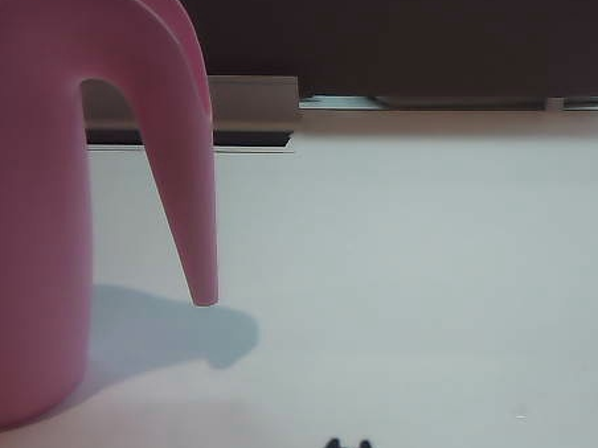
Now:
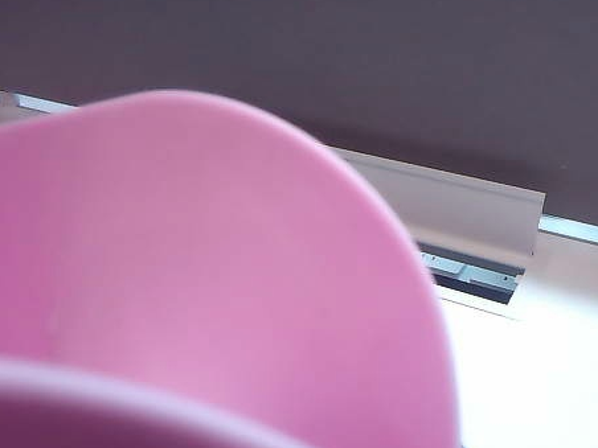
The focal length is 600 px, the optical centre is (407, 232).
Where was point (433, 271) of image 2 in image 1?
[230, 141]
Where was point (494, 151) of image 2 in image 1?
[255, 54]
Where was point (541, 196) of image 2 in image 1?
[295, 79]
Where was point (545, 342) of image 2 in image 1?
[310, 159]
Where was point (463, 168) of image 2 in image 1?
[237, 71]
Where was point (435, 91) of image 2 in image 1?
[201, 16]
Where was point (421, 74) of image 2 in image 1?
[186, 4]
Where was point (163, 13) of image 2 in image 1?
out of view
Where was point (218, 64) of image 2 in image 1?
hidden
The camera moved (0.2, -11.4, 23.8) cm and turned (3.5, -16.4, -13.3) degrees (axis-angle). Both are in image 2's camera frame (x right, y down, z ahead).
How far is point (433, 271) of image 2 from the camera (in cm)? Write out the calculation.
Match in image 1: (230, 141)
Lens distortion: small
Corrected for the turn = (230, 141) rotated by (-3.5, 16.4, 13.3) degrees = (426, 164)
Parallax in y = 164 - 271 = -107 px
Pixels from centre = 164 - 232 = -68 px
Depth = (focal length · move down - pixels from centre · move ahead) / parallax = (600 · (-11.4) - (-68) · 23.8) / (-107) = (-6840 - (-1618.4)) / (-107) = -5221.6 / (-107) = 48.8 cm
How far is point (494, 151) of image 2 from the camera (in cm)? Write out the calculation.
Match in image 1: (255, 54)
Lens distortion: small
Corrected for the turn = (255, 54) rotated by (-3.5, 16.4, 13.3) degrees = (468, 87)
Parallax in y = 87 - 151 = -64 px
Pixels from centre = 87 - 232 = -145 px
Depth = (focal length · move down - pixels from centre · move ahead) / parallax = (600 · (-11.4) - (-145) · 23.8) / (-64) = (-6840 - (-3451)) / (-64) = -3389 / (-64) = 53.0 cm
